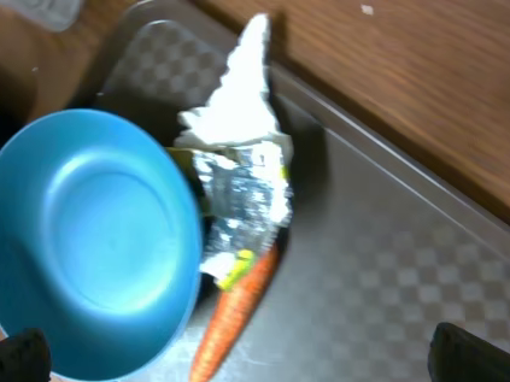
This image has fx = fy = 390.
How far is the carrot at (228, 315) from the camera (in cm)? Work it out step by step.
Physical size ≈ 2.4 cm
Edges: (216, 309), (245, 324)
Apparent size = √((245 − 216)² + (324 − 309)²) = 33 px
Depth = focal length × physical size / apparent size = 390 × 2.4 / 33 = 28.4 cm
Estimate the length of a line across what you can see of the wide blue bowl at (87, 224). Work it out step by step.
Physical size ≈ 20.1 cm
Edges: (87, 110), (87, 381)
Apparent size = 381 − 110 = 271 px
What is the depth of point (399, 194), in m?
0.26
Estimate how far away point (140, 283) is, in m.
0.32
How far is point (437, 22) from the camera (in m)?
0.25
